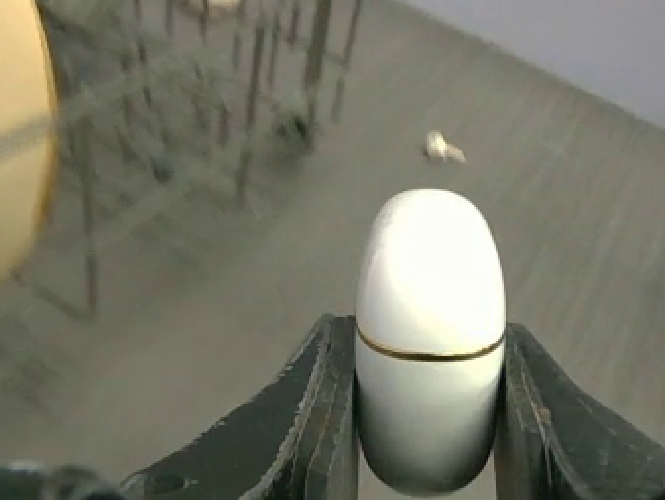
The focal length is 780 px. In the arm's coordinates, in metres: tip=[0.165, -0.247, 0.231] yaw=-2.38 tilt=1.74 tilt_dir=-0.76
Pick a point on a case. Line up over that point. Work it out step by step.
Case: at (429, 335)
Where the gripper would land: below the image
Gap right in the image ≈ -0.009 m
Gap up in the image ≈ -0.028 m, after correcting for the viewing angle (in raw pixels, the point is above the landing spot)
Image right, in the arm's axes = (cos(yaw), sin(yaw)) = (cos(-2.38), sin(-2.38)) = (-0.724, -0.690)
Image up, in the arm's axes = (-sin(yaw), cos(yaw)) = (0.690, -0.724)
Move = gap right * image right + gap up * image up = -0.009 * (-0.724, -0.690) + (-0.028) * (0.690, -0.724) = (-0.013, 0.026) m
New position = tip + move = (0.165, -0.247) + (-0.013, 0.026) = (0.152, -0.221) m
Distance to move = sqrt((-0.013)^2 + 0.026^2) = 0.029 m
Lined up before the move (within 0.02 m)? 0.029 >= 0.02, so no
